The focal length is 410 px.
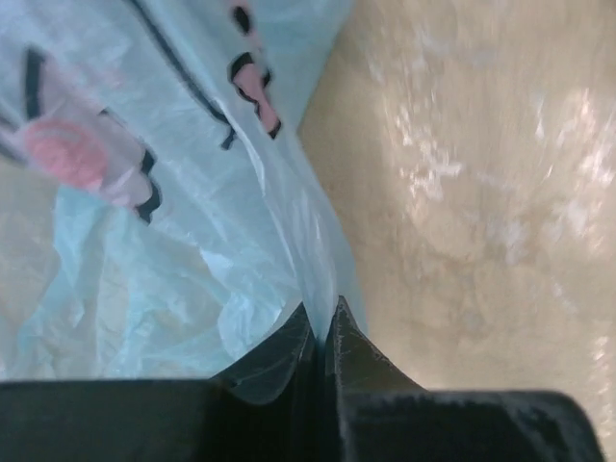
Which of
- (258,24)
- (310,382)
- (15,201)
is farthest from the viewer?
(15,201)

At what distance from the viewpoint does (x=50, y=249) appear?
26.9 cm

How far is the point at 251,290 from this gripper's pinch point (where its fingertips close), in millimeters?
82

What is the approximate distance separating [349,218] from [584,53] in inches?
5.25

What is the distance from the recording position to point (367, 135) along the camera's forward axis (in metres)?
0.21

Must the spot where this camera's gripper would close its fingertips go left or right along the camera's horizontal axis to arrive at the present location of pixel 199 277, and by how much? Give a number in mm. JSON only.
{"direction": "left", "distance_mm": 67}

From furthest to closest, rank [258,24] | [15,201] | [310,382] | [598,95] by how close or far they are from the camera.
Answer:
[15,201] → [258,24] → [598,95] → [310,382]

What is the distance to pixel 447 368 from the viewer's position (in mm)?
202

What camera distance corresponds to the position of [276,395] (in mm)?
63

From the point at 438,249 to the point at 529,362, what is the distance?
7.0 cm

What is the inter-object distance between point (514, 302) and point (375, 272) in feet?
0.23

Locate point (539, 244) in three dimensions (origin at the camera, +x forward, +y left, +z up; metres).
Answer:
(0.185, -0.110, -0.007)

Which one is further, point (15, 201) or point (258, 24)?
point (15, 201)

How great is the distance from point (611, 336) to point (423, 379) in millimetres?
91

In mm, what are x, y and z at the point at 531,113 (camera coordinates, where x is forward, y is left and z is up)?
(184, -105, 55)

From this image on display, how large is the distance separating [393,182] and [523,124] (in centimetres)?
6.7

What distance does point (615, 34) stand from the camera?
17.1 cm

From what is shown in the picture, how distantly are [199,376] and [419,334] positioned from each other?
5.11 inches

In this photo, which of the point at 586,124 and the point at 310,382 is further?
the point at 586,124

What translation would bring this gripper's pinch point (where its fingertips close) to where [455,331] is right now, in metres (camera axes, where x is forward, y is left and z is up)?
(0.052, -0.067, -0.025)

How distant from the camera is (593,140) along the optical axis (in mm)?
176

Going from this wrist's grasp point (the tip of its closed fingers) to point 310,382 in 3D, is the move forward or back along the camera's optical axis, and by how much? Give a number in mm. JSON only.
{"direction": "back", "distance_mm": 61}

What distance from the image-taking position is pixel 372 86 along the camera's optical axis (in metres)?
0.21

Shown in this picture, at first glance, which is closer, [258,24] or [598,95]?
[598,95]

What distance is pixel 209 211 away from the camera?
21.2cm

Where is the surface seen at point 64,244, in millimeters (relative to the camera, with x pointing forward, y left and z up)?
(265, 147, -9)

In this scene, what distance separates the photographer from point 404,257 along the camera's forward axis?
0.677 feet
